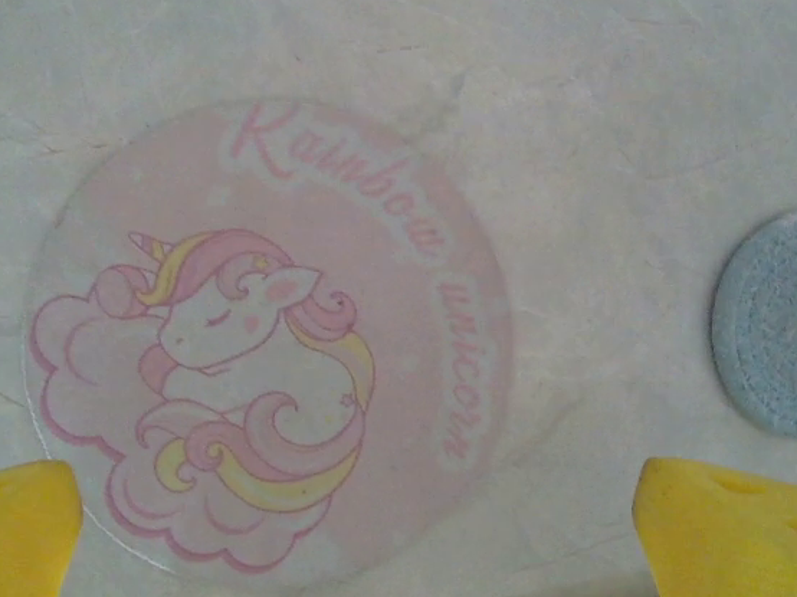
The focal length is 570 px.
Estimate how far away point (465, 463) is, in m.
0.225
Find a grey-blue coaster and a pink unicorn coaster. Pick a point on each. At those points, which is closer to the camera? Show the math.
Grey-blue coaster: pixel (777, 321), depth ≈ 25.4 cm
Pink unicorn coaster: pixel (271, 412), depth ≈ 20.9 cm
Comparison: 20.9 < 25.4
Closer: pink unicorn coaster
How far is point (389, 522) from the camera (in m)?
0.218
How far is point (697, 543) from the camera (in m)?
0.078
